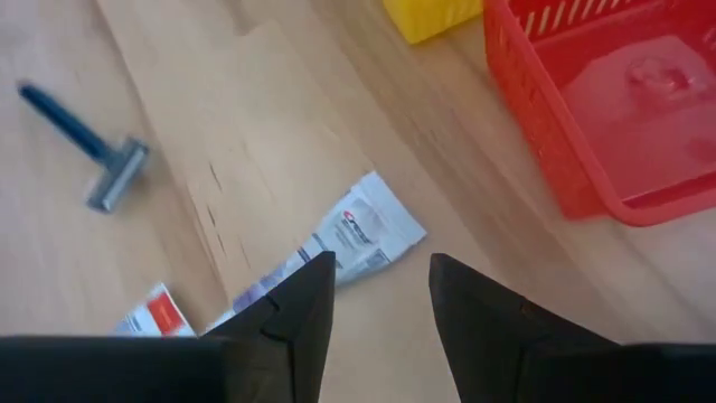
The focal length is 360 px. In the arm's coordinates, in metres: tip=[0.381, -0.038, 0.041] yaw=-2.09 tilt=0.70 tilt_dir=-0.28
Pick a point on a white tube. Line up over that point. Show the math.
White tube: pixel (358, 235)
Where the gripper would land: (403, 284)
Error right in the image: about -0.017 m
Error up in the image: about 0.019 m
Image right, in the arm's axes = (cos(yaw), sin(yaw)) = (cos(-2.09), sin(-2.09)) = (-0.496, -0.868)
Image up, in the arm's axes = (-sin(yaw), cos(yaw)) = (0.868, -0.496)
Move = error right * image right + error up * image up = -0.017 * (-0.496, -0.868) + 0.019 * (0.868, -0.496) = (0.025, 0.005) m
New position = tip + move = (0.381, -0.038) + (0.025, 0.005) = (0.406, -0.033) m
Length of the move = sqrt(0.025^2 + 0.005^2) = 0.025 m
Lined up before the move (within 0.02 m)? 0.025 >= 0.02, so no
